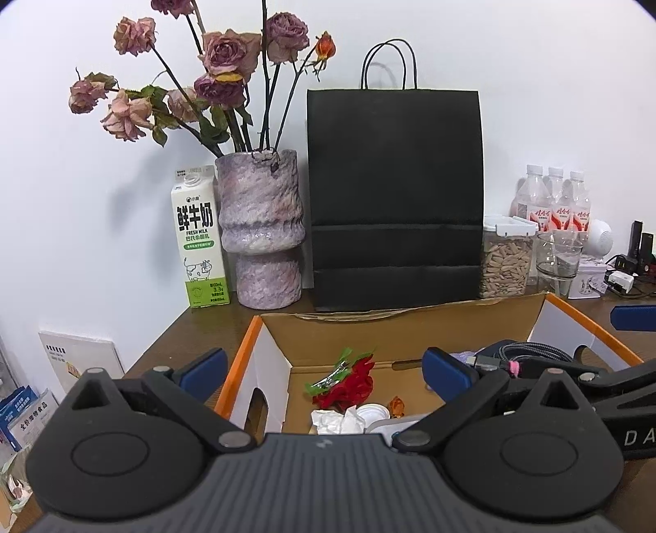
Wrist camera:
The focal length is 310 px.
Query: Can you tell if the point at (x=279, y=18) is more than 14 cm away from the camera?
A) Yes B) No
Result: A
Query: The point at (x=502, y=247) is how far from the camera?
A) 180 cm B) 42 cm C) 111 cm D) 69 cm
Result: B
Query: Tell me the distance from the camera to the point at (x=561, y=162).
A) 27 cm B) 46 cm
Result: B
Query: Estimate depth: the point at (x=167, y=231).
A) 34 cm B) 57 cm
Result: B
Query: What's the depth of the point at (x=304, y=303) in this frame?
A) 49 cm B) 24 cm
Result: A
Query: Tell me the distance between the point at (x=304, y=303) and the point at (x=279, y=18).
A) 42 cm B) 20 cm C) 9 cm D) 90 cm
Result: A
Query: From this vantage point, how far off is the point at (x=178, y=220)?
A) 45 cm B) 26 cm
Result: A
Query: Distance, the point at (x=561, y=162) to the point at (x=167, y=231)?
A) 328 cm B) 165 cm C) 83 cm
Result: C
